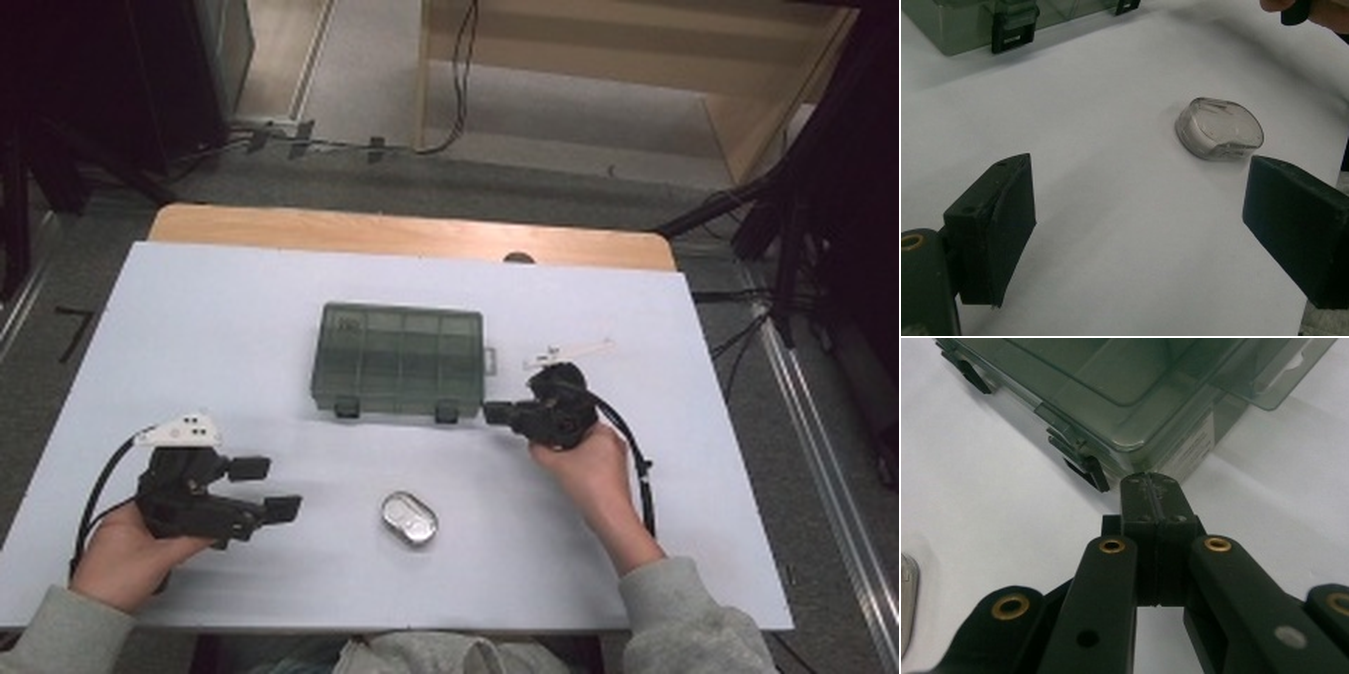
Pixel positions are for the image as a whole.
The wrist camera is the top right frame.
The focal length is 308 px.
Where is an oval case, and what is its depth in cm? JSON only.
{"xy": [1220, 130], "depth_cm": 20.0}
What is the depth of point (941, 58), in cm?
16.4
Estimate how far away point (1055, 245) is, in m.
0.139
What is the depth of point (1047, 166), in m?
0.157
